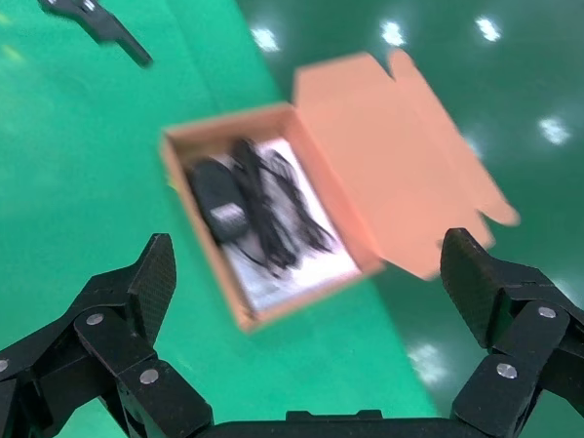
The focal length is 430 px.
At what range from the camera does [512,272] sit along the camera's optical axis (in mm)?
121

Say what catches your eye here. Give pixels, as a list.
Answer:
- box [264,217]

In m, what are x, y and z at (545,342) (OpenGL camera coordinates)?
(0.053, -0.026, -0.090)

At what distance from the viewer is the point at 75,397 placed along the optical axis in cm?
9.6

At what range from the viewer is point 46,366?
0.090m

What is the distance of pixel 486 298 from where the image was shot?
0.119 metres

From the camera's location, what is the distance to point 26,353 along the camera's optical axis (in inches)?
3.51

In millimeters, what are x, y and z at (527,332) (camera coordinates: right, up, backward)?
(51, -25, -93)

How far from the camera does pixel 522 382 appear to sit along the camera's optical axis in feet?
0.258

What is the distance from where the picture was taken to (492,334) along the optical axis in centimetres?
12.0

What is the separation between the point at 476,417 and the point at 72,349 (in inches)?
3.36

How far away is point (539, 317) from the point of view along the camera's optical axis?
98mm
